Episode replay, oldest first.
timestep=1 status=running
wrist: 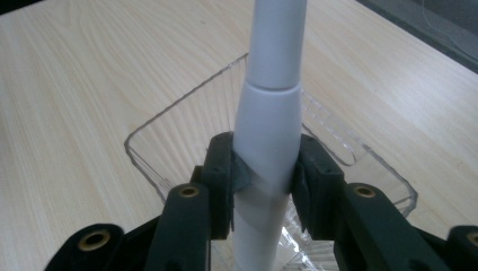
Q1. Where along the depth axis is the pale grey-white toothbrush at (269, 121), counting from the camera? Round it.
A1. 0.08 m

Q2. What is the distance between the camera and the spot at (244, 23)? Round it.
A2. 0.33 m

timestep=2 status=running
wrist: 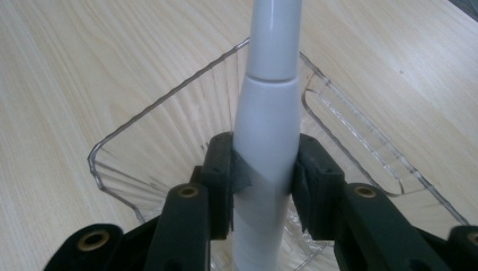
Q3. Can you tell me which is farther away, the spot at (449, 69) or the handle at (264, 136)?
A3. The spot at (449, 69)

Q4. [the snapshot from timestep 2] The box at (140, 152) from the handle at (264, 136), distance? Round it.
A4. 0.15 m

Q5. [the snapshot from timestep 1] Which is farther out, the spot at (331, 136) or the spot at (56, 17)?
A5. The spot at (56, 17)

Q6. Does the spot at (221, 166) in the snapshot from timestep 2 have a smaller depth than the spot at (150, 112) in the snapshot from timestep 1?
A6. Yes

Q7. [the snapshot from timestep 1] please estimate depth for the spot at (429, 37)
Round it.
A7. 1.27 m

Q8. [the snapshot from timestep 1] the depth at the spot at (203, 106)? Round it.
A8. 0.15 m

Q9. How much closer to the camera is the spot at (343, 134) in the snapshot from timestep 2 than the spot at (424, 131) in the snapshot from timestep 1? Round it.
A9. 0.04 m

